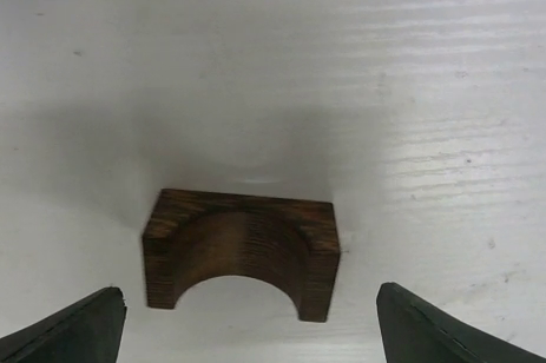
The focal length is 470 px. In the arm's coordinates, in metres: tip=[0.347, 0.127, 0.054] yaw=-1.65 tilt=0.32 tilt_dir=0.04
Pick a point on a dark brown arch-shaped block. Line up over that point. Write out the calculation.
Dark brown arch-shaped block: at (202, 236)
Where the gripper would land: (255, 247)
Offset right in the image ≈ -0.014 m
Offset up in the image ≈ 0.020 m
Image right, in the arm's axes = (cos(yaw), sin(yaw)) = (cos(-1.65), sin(-1.65)) = (-0.079, -0.997)
Image up, in the arm's axes = (-sin(yaw), cos(yaw)) = (0.997, -0.079)
Move = offset right × image right + offset up × image up = -0.014 × (-0.079, -0.997) + 0.020 × (0.997, -0.079) = (0.021, 0.012) m
Goal = tip + move = (0.347, 0.127) + (0.021, 0.012) = (0.368, 0.139) m
Distance to move = √(0.021² + 0.012²) = 0.024 m
Lined up already (within 0.02 m)? 0.024 ≥ 0.02, so no
